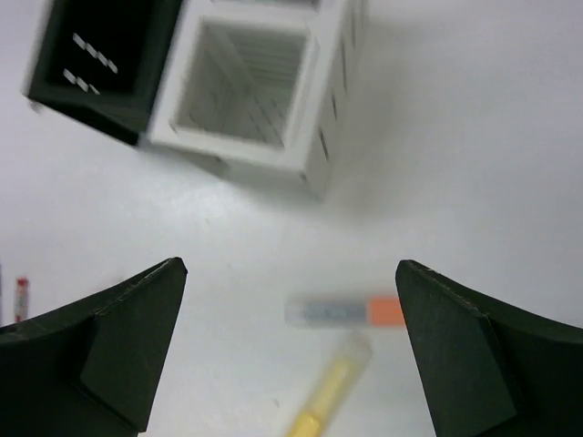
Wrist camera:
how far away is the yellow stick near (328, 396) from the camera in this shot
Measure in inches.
About 12.2 in from the camera.
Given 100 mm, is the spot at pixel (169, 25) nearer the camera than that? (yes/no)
No
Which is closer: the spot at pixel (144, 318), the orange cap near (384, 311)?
The spot at pixel (144, 318) is closer to the camera.
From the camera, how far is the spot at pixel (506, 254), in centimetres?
Roughly 29.4 cm from the viewpoint.
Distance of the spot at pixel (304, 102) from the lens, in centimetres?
The camera is 20.8 cm from the spot at pixel (304, 102).
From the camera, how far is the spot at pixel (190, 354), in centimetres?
Approximately 33.9 cm.
